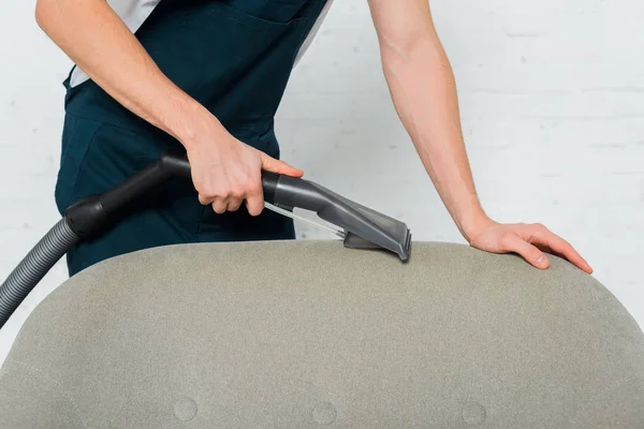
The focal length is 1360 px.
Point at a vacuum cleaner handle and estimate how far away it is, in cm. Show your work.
Location: (137, 189)
Opposite edges: (64, 215), (279, 176)
Size in the image = √((279 − 64)² + (215 − 176)²) = 219 px
Real size ≈ 29.2 cm
Distance = focal length × real size / size in the image = 1360 × 29.2 / 219 = 181.3 cm
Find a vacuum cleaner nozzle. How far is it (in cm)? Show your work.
Location: (340, 215)
Opposite edges: (263, 178), (410, 247)
Size in the image = √((410 − 263)² + (247 − 178)²) = 162 px
Real size ≈ 20.8 cm
Distance = focal length × real size / size in the image = 1360 × 20.8 / 162 = 174.6 cm
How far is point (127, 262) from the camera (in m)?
1.735
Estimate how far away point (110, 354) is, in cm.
165.0
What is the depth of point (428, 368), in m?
1.668
